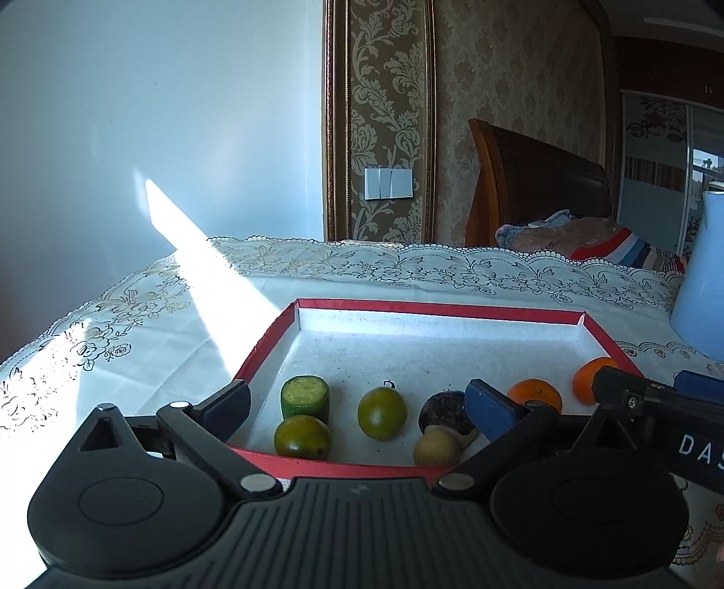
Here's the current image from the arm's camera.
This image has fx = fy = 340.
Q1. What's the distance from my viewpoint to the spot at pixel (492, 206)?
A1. 114.7 cm

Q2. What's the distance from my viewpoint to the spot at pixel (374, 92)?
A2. 81.3 cm

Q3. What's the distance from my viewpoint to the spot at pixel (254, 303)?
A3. 40.8 cm

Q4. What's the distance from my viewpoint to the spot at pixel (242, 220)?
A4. 82.4 cm

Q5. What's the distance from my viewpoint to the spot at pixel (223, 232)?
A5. 81.3 cm

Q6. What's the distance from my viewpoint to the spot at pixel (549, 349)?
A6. 30.3 cm

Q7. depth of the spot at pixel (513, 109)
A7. 123.6 cm

